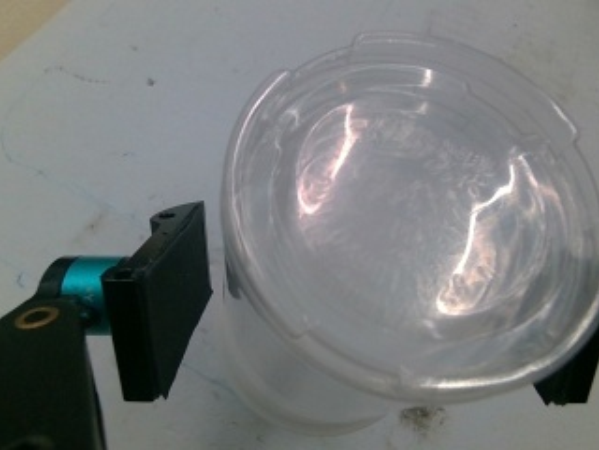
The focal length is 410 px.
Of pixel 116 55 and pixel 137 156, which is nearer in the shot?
pixel 137 156

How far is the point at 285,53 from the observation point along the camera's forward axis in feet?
0.994

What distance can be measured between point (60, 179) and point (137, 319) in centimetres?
21.2

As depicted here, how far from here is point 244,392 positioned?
210mm

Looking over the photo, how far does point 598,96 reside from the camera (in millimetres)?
319

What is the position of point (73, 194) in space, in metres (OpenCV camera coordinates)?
(-0.135, -0.018, 0.244)

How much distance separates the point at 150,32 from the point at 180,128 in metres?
0.088

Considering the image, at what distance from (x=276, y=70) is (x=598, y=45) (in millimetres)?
279

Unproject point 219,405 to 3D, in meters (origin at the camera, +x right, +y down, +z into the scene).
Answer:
(-0.041, 0.093, 0.208)

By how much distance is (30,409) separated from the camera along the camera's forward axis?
1.99 inches

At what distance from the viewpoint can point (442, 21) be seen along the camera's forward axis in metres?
0.334

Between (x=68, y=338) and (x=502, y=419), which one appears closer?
(x=68, y=338)

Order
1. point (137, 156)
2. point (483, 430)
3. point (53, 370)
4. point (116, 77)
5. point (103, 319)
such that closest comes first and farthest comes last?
1. point (53, 370)
2. point (103, 319)
3. point (483, 430)
4. point (137, 156)
5. point (116, 77)

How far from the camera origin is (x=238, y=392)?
21.1 centimetres

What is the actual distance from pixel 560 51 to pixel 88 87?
0.369 m

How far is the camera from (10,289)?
219 millimetres

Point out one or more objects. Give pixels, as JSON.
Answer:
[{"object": "clear lid", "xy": [412, 225]}]

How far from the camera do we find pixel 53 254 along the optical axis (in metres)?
0.229
